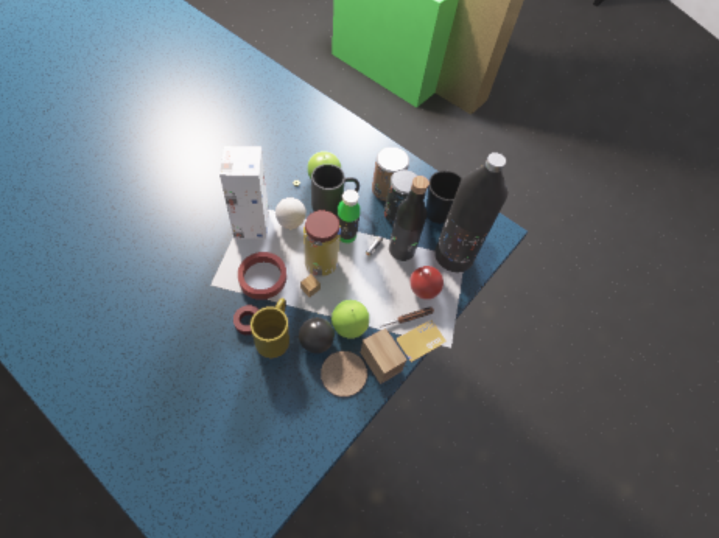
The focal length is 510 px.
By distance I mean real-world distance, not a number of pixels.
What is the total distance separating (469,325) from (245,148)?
41.77 inches

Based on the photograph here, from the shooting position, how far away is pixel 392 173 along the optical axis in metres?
1.096

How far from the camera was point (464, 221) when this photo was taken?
955mm

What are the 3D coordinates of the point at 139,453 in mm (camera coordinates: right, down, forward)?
(-368, 308, 882)

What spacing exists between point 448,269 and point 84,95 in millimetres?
1009

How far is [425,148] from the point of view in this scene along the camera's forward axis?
2.131 m

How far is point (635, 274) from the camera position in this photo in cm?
189.3

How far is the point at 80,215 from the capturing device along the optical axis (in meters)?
1.105

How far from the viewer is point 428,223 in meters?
1.166

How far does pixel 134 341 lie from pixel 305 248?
364 mm

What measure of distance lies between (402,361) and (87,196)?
0.777m

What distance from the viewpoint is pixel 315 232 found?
0.955m

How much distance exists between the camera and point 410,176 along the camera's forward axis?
3.517ft

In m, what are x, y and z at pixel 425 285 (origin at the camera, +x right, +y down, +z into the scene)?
(0.132, 0.032, 1.018)

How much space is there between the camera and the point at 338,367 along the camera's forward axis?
977 mm

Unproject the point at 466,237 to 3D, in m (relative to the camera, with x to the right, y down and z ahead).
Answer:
(0.207, -0.062, 0.989)

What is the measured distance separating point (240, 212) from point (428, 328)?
44.3 centimetres

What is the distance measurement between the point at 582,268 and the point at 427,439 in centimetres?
87.3
